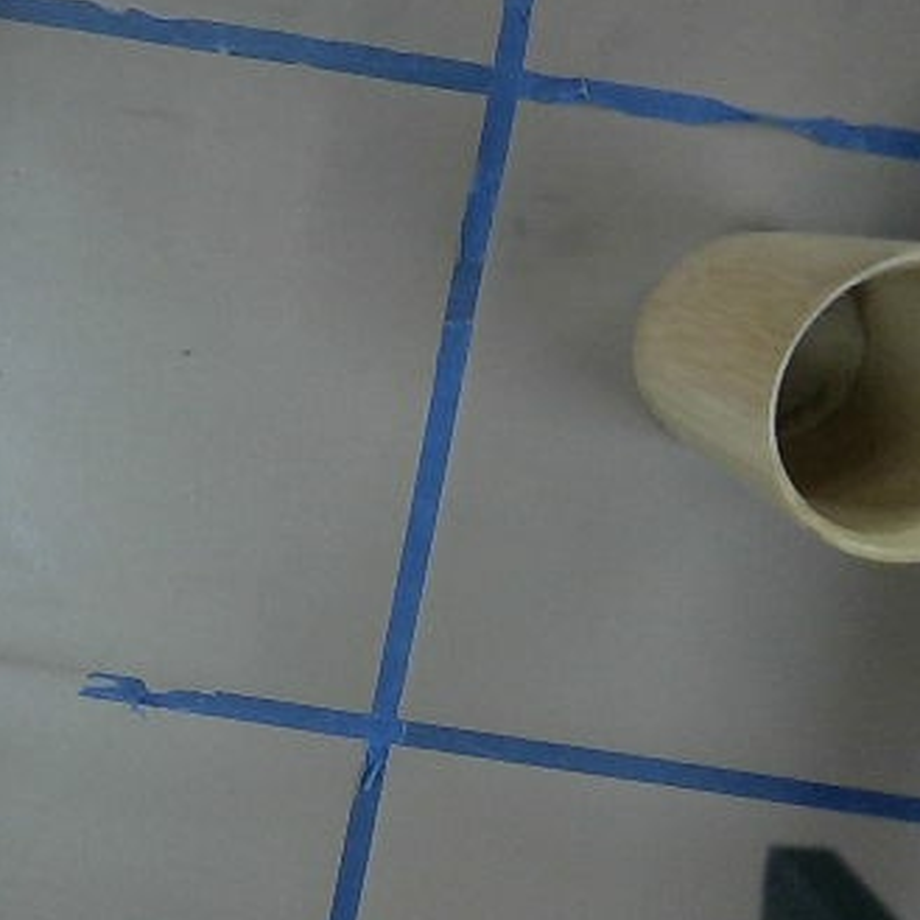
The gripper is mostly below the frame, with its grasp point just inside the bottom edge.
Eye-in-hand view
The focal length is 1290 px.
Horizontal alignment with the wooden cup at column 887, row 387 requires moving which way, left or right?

I'm going with right.

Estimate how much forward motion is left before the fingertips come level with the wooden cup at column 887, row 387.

26.5cm in the pointing direction.

